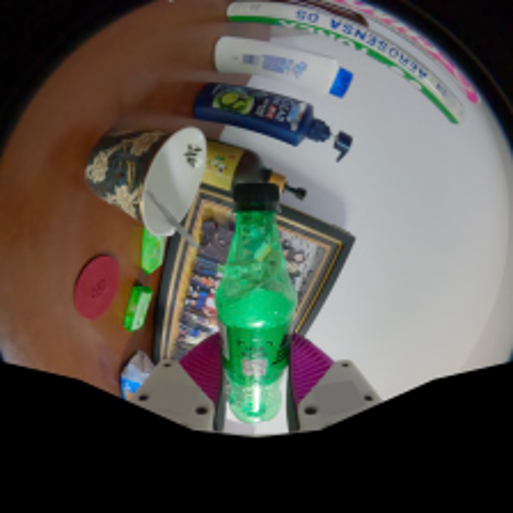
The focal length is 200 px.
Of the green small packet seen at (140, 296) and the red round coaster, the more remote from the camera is the green small packet.
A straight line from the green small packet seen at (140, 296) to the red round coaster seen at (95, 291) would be ten centimetres long.
